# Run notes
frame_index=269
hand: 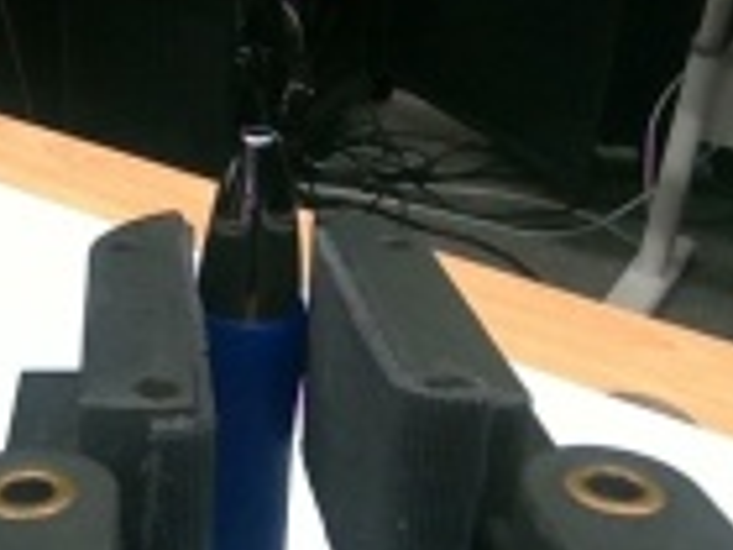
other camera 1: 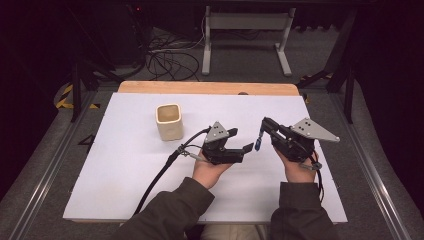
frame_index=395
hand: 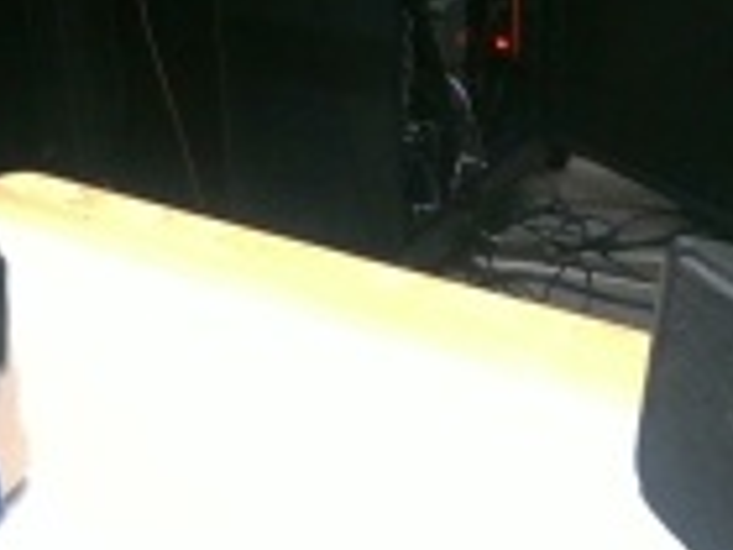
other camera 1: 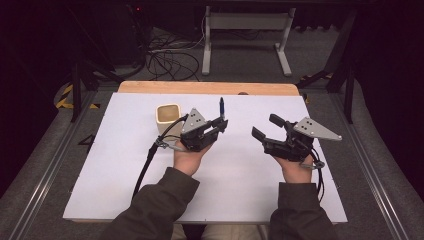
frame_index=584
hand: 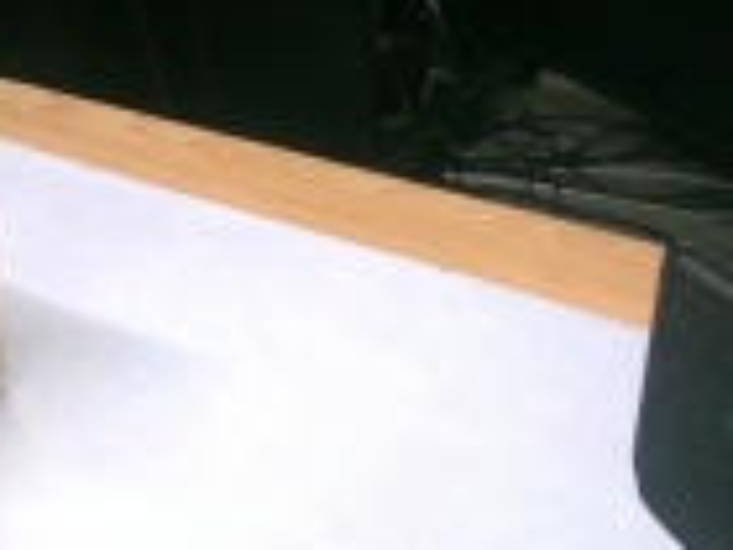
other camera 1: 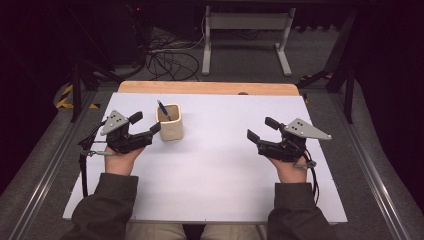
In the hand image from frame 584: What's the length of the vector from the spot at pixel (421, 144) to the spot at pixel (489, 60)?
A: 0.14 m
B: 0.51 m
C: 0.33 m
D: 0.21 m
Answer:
C
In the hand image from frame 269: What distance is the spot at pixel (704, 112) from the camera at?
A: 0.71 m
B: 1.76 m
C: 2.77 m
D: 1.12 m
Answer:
B
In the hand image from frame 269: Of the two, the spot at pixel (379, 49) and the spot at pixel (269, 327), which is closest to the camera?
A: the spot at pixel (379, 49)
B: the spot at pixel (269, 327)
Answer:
B
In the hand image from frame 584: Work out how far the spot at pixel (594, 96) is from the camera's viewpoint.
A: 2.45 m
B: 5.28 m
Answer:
A
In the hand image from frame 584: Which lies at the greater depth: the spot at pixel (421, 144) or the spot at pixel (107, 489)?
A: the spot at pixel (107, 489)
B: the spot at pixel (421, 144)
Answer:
B
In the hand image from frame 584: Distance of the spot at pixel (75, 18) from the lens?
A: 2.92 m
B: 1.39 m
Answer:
B
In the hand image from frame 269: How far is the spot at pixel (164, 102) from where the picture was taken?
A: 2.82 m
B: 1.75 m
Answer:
B
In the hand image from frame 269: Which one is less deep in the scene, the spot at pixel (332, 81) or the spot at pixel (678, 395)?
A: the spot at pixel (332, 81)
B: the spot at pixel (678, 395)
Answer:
B
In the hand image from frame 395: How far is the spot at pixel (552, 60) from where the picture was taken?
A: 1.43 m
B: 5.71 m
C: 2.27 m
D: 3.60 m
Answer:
C
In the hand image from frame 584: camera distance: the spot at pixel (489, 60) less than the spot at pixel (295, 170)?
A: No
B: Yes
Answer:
A
